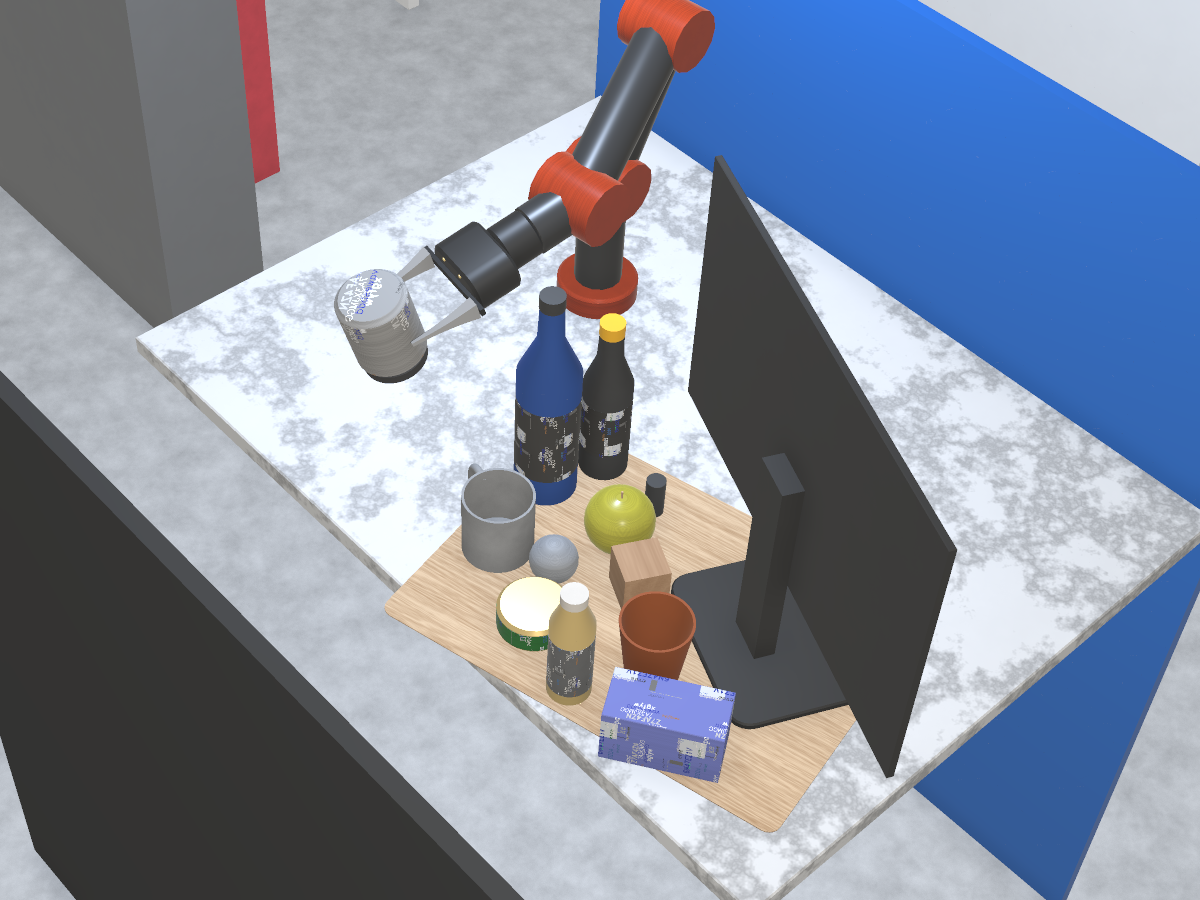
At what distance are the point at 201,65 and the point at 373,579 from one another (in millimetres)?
935

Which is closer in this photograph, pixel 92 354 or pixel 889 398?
pixel 889 398

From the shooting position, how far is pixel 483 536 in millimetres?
2192

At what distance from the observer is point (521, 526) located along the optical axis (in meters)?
2.190

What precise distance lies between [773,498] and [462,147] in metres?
2.381

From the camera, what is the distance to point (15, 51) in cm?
362.1

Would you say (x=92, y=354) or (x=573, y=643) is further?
(x=92, y=354)

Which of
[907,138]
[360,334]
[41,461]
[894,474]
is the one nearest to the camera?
[894,474]

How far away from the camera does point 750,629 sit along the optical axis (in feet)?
7.035

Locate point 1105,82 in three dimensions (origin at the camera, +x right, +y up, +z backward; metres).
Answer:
(0.841, 0.611, -3.241)

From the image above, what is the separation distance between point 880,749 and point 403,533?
647mm

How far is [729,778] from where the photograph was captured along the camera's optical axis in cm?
205.8

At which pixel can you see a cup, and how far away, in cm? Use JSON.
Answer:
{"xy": [656, 631], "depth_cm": 213.2}

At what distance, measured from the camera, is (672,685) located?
2043 mm

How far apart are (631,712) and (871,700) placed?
0.257 m

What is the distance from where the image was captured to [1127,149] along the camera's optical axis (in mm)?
2173

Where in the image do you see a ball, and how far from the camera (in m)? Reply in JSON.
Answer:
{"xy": [554, 558], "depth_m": 2.187}

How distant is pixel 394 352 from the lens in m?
2.191

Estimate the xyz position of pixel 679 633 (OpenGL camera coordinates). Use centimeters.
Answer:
(8.6, -19.9, -211.4)
